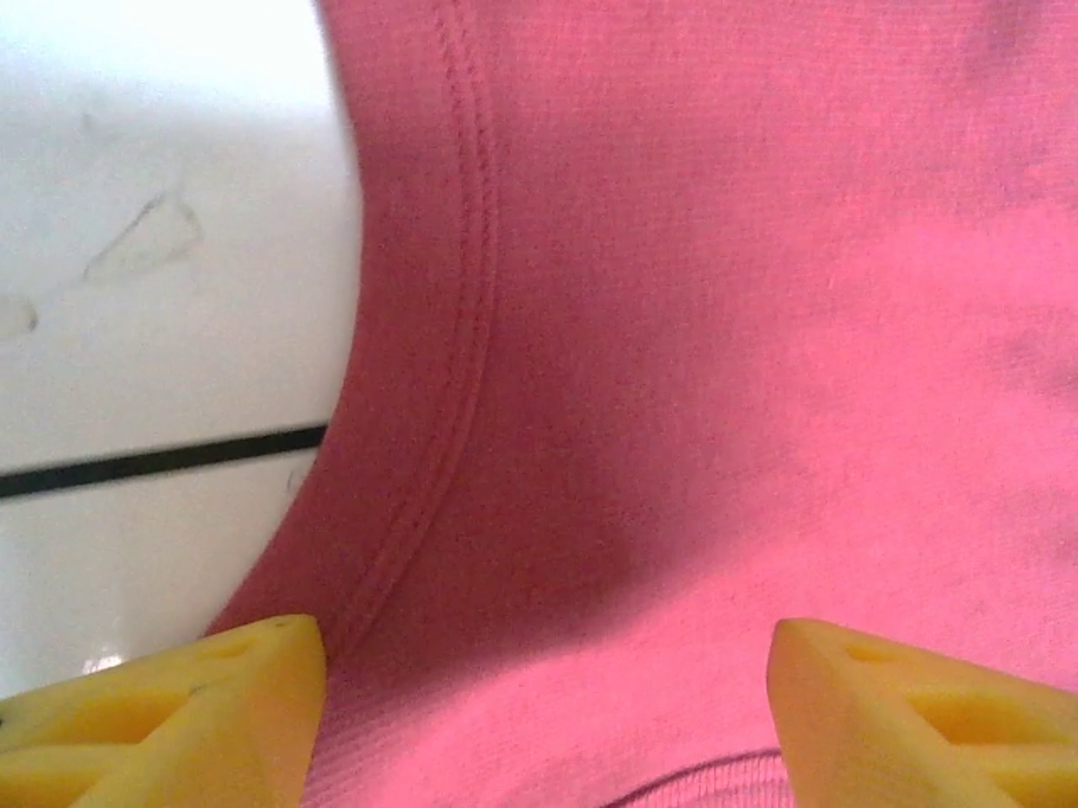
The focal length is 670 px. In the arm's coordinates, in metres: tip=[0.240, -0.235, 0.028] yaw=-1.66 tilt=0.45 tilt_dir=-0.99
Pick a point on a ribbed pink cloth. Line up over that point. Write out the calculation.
Ribbed pink cloth: pixel (716, 354)
Going straight down, the gripper lands at: (510, 599)
Offset right in the picture: about 0.039 m
Offset up in the picture: about 0.039 m
Picture right, in the arm's axes = (cos(yaw), sin(yaw)) = (cos(-1.66), sin(-1.66)) = (-0.089, -0.996)
Picture up, in the arm's axes = (-sin(yaw), cos(yaw)) = (0.996, -0.089)
Move = offset right * picture right + offset up * picture up = 0.039 * (-0.089, -0.996) + 0.039 * (0.996, -0.089) = (0.035, -0.042) m
Goal = tip + move = (0.240, -0.235) + (0.035, -0.042) = (0.275, -0.277) m
Distance to move = sqrt(0.035^2 + (-0.042)^2) = 0.055 m
Lined up before moving (within 0.02 m)? 0.055 >= 0.02, so no
